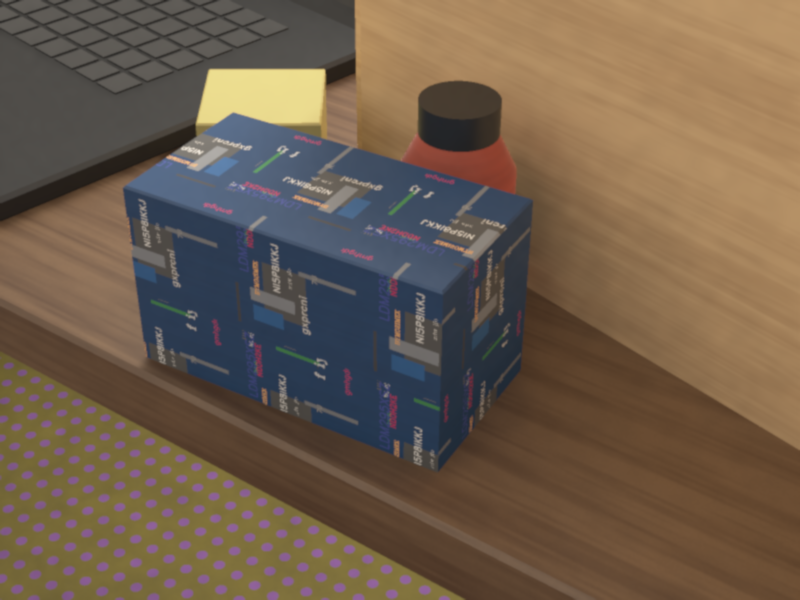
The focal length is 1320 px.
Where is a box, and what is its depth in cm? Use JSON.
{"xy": [332, 283], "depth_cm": 42.5}
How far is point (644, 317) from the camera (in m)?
0.490
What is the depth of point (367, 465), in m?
0.450
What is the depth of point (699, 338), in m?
0.473
